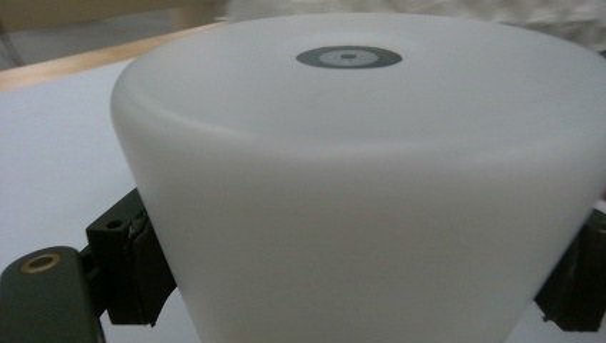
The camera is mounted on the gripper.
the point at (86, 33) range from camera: 1.40 meters
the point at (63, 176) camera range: 0.21 meters
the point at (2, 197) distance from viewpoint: 0.19 meters
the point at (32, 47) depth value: 1.24 meters
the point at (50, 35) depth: 1.28 meters
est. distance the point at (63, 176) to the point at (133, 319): 0.18 meters
